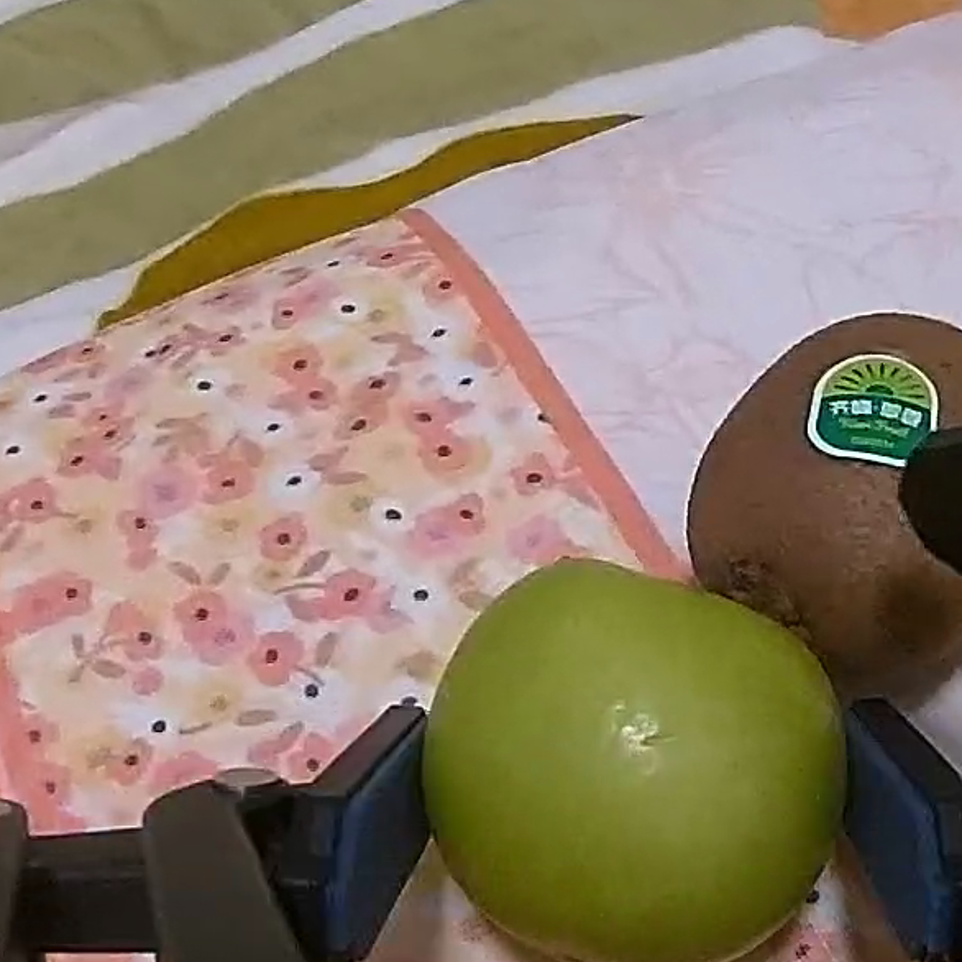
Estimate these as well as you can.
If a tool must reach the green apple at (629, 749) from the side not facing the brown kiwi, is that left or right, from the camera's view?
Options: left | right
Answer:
left
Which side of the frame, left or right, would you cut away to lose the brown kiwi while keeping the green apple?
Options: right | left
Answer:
right
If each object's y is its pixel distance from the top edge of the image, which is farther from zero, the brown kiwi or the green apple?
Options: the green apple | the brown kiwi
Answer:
the green apple
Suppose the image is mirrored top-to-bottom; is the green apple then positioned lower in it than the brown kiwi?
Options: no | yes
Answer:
no
